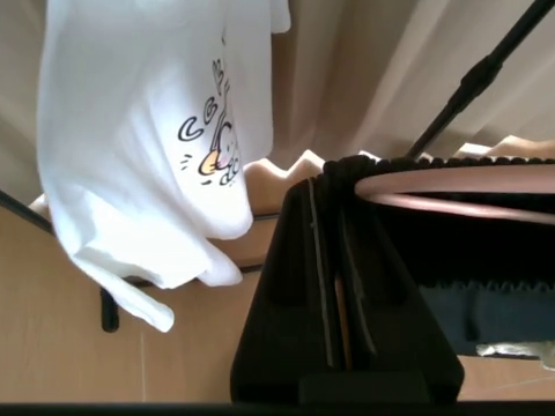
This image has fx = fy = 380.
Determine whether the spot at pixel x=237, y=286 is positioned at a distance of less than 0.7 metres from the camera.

No.

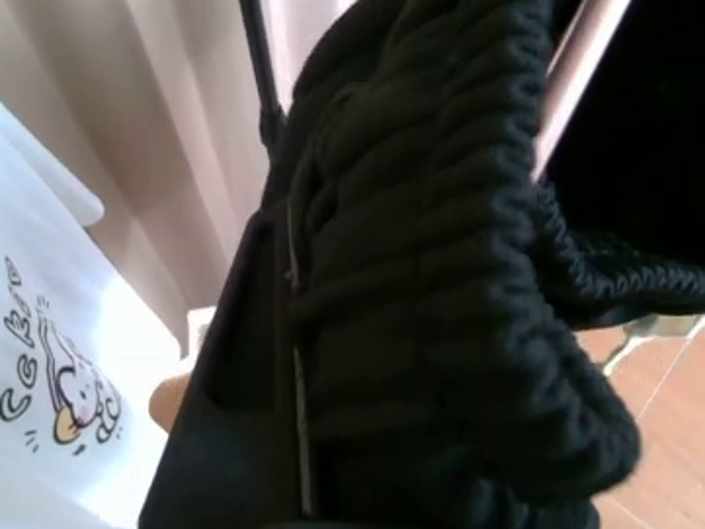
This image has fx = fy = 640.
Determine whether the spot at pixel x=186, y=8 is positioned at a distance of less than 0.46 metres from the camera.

No.

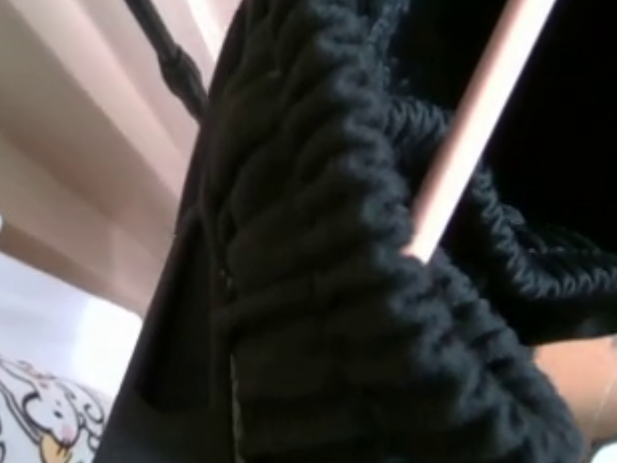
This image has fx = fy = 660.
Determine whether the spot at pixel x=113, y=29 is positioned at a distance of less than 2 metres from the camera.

Yes.

